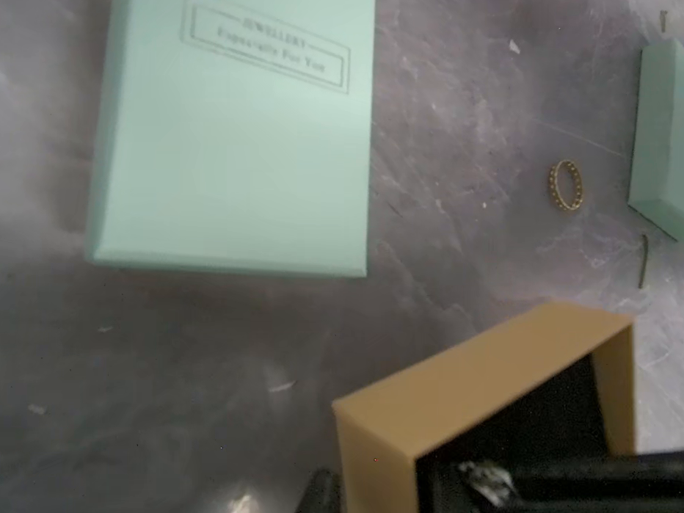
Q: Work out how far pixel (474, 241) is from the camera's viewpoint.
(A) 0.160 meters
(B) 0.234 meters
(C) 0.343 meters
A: A
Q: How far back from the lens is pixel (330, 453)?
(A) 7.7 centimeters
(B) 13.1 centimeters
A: B
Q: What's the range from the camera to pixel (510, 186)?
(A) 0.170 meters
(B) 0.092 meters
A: A
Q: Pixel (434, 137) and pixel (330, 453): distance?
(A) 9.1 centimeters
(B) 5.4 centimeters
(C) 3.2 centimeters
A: A
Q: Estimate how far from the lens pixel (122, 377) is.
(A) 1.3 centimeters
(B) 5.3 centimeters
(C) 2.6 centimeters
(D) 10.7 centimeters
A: D
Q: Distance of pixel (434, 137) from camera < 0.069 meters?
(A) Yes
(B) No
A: B
